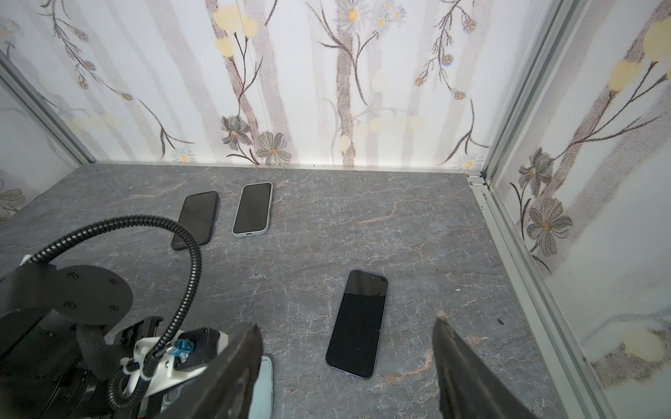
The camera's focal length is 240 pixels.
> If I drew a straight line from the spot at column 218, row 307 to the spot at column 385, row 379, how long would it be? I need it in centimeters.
28.6 centimeters
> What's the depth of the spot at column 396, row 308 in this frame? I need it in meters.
0.391 meters
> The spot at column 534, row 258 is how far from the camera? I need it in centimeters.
48.9 centimeters
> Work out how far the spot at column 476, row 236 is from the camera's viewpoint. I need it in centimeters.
48.2 centimeters
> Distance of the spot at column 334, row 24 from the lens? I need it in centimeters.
48.2 centimeters
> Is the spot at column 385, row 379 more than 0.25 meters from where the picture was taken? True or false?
true
